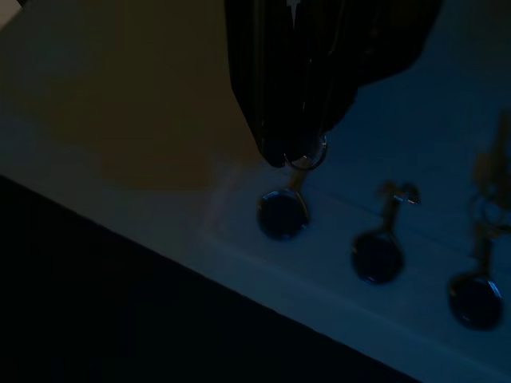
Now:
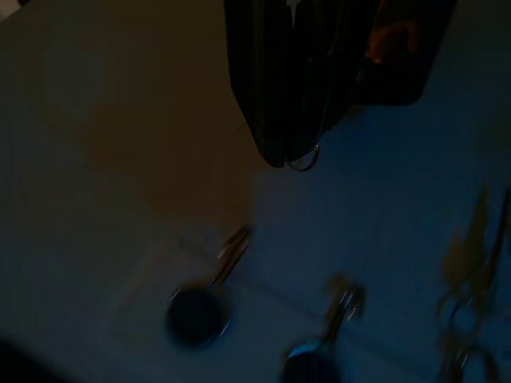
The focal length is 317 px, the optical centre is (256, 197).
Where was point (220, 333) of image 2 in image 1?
[303, 228]
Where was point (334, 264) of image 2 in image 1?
[387, 172]
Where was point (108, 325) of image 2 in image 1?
[213, 225]
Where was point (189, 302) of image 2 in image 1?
[275, 206]
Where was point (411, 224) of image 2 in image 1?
[448, 138]
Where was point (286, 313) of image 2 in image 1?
[352, 210]
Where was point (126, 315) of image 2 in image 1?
[226, 218]
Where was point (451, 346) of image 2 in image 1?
[482, 230]
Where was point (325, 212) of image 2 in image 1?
[377, 131]
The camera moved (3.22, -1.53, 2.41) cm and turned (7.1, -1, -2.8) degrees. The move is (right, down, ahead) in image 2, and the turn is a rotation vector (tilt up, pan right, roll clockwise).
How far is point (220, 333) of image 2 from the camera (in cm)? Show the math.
Match in image 1: (303, 228)
Lens distortion: small
Corrected for the turn = (303, 228) rotated by (-7.1, 1, 2.8) degrees = (307, 271)
Parallax in x = 307 - 220 = 87 px
Pixels from centre = 307 - 256 = 51 px
Depth = (focal length · move right - pixels from centre · move ahead) / parallax = (317 · 3.22 - 51 · 2.41) / 87 = (1020.74 - 122.91) / 87 = 897.83 / 87 = 10.3 cm
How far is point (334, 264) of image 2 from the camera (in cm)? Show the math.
Match in image 1: (387, 172)
Lens distortion: small
Corrected for the turn = (387, 172) rotated by (-7.1, 1, 2.8) degrees = (394, 218)
Parallax in x = 394 - 334 = 60 px
Pixels from centre = 394 - 256 = 138 px
Depth = (focal length · move right - pixels from centre · move ahead) / parallax = (317 · 3.22 - 138 · 2.41) / 60 = (1020.74 - 332.58) / 60 = 688.16 / 60 = 11.5 cm
